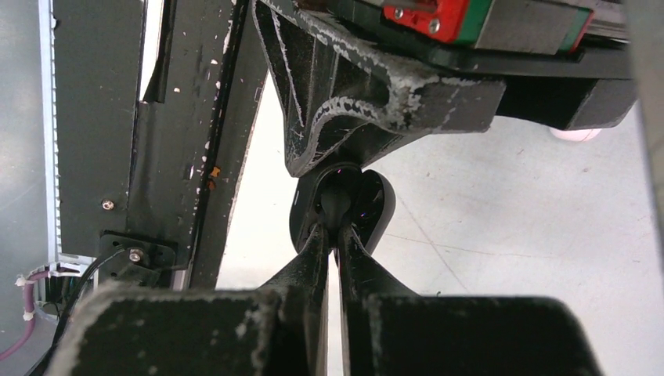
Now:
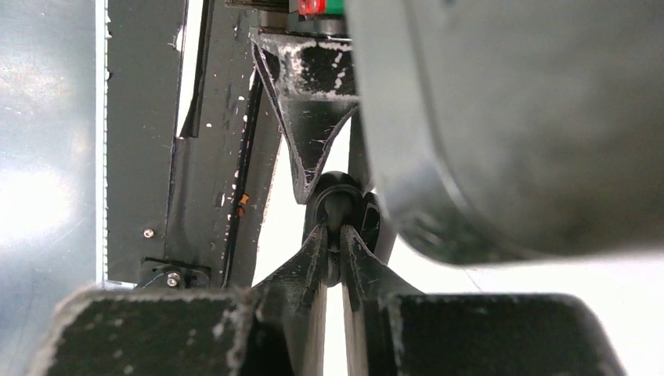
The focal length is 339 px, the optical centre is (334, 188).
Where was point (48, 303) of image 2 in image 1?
out of view
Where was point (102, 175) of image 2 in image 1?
[51, 139]
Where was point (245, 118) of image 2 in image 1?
[218, 85]
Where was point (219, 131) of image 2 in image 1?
[188, 97]
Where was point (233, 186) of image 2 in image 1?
[204, 158]
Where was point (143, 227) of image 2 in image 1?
[102, 198]
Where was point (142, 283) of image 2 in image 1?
[102, 258]
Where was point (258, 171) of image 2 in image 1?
[230, 143]
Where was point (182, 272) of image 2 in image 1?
[146, 247]
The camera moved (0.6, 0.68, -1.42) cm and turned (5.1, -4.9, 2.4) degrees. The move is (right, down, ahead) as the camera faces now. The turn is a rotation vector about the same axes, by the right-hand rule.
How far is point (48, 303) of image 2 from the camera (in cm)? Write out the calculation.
In image 1: out of view, so can't triangulate
Estimated depth ~ 37.1 cm
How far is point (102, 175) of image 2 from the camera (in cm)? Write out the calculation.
In image 1: (51, 139)
Lens distortion: small
With the camera's turn undone = (51, 139) rotated by (-5.1, 4.9, -2.4) degrees = (98, 182)
Shift in y = 182 - 175 = 7 px, too small to triangulate
Estimated depth ~ 31.3 cm
